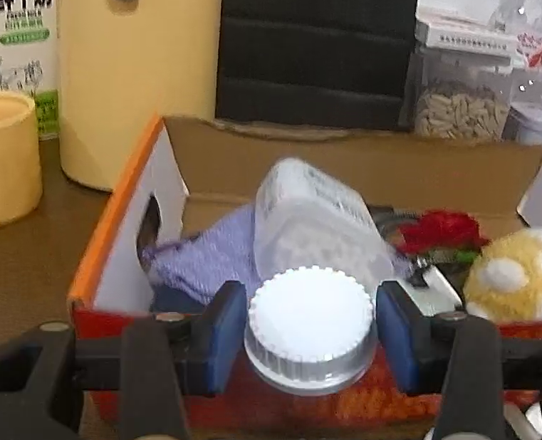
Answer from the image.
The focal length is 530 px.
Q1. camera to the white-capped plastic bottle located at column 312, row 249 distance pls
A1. From the viewpoint of this photo, the white-capped plastic bottle located at column 312, row 249 is 26 centimetres away.

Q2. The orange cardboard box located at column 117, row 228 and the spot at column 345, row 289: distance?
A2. The orange cardboard box located at column 117, row 228 and the spot at column 345, row 289 sit about 14 centimetres from each other.

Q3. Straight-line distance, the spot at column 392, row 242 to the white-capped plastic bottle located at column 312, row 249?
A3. The straight-line distance between the spot at column 392, row 242 and the white-capped plastic bottle located at column 312, row 249 is 13 centimetres.

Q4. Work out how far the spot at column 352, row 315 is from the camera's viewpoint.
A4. In this image, the depth of the spot at column 352, row 315 is roughly 14 centimetres.

